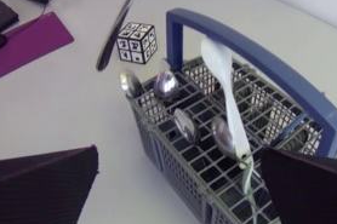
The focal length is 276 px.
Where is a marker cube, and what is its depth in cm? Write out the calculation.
Pixel: (136, 43)
Edge pixels: (136, 22), (136, 63)
Span in pixels = 63 - 22 = 41 px
Real span ~ 8.6 cm
Depth = focal length * real span / span in pixels = 276 * 8.6 / 41 = 57.9 cm
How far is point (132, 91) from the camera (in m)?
0.32
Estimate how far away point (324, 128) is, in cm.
16.9
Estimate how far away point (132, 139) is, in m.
0.42
